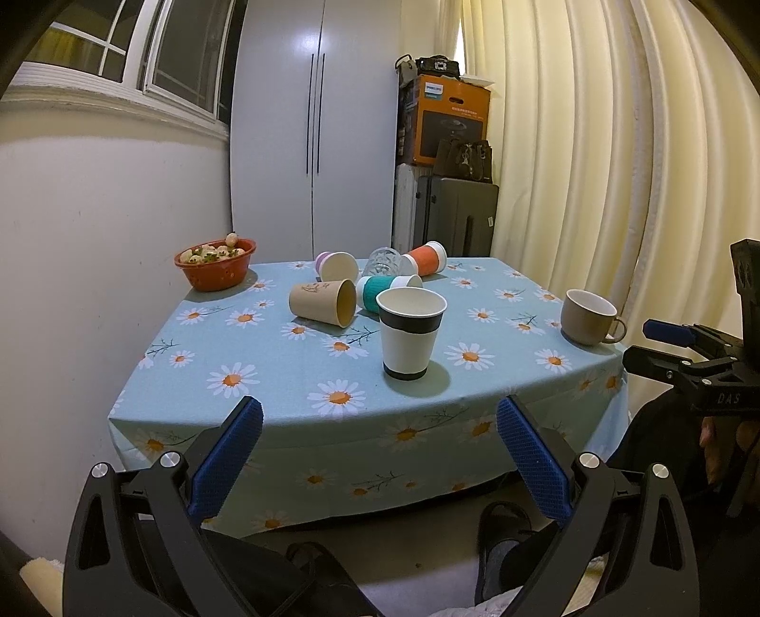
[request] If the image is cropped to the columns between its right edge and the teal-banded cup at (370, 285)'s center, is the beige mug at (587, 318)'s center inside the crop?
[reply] Yes
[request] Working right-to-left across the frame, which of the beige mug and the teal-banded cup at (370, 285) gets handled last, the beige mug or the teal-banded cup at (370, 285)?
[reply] The teal-banded cup
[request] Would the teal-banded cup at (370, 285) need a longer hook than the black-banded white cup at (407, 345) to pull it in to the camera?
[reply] Yes
